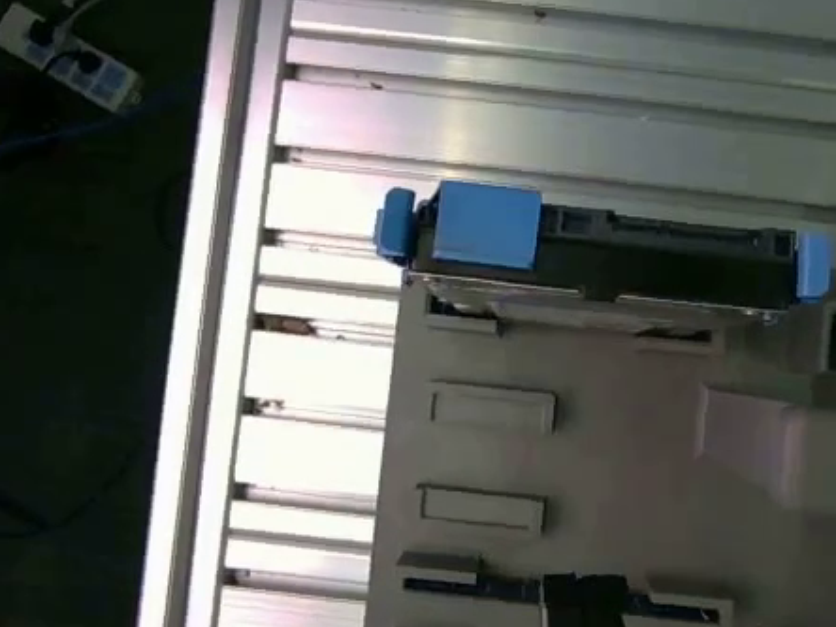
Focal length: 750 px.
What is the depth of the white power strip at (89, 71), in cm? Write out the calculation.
Physical size: about 23.6 cm
Edge pixels: (1, 20), (138, 100)
Size in pixels = sqrt((138 - 1)^2 + (100 - 20)^2) = 159 px
Depth = focal length * physical size / size in pixels = 750 * 23.6 / 159 = 111.3 cm
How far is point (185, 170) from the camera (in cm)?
117.7
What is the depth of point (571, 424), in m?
0.338
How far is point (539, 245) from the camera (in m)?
0.195
